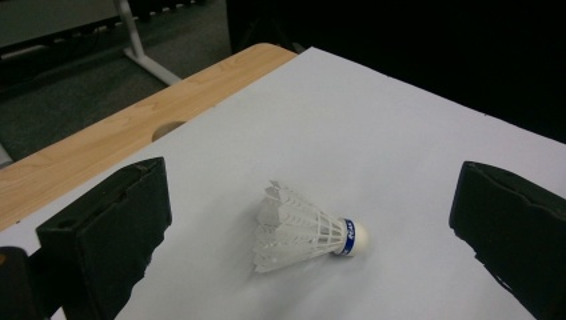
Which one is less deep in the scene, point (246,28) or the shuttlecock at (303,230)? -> the shuttlecock at (303,230)
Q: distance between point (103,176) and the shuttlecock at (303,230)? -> around 190 millimeters
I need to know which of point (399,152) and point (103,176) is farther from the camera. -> point (399,152)
